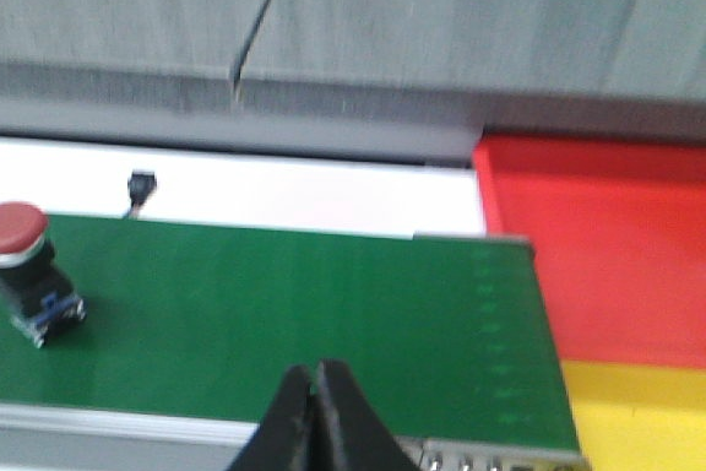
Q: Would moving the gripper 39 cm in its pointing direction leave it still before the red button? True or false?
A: false
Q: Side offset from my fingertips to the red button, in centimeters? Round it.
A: Should be 15 cm left.
